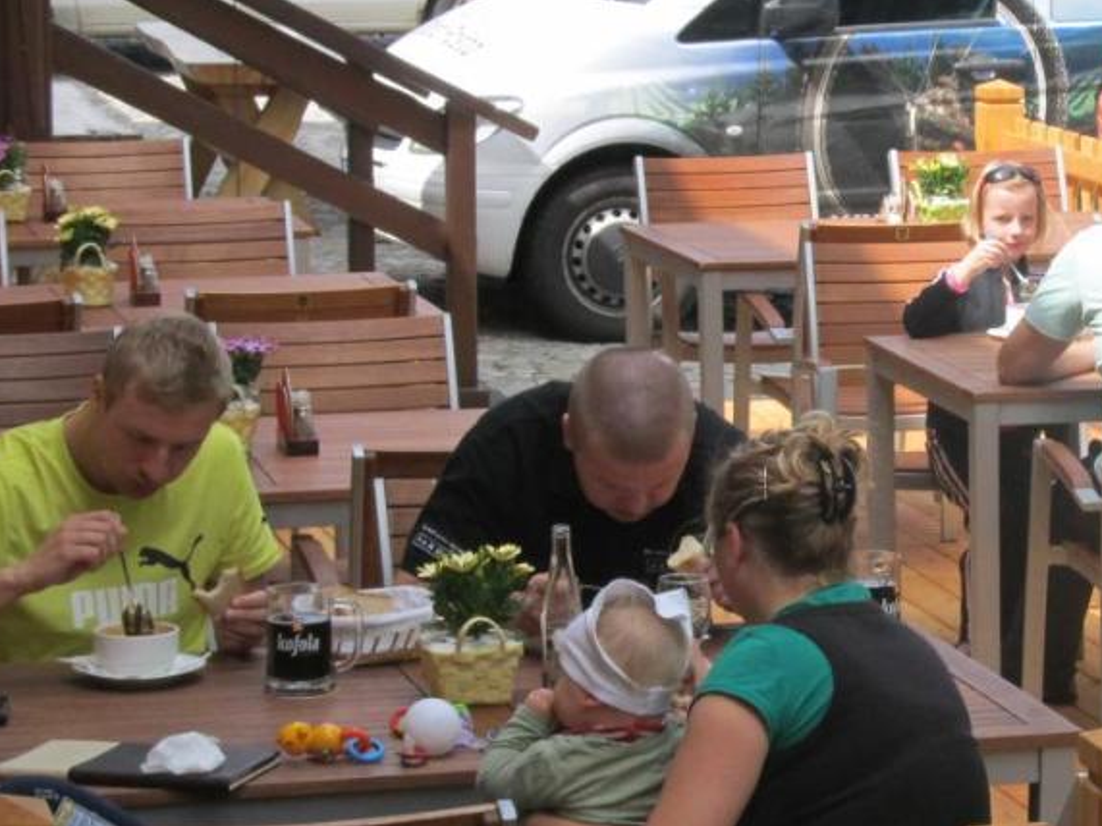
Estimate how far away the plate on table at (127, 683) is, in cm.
525.4
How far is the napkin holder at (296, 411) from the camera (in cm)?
696.9
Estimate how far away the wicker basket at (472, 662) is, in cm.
525.8
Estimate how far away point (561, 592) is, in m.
5.418
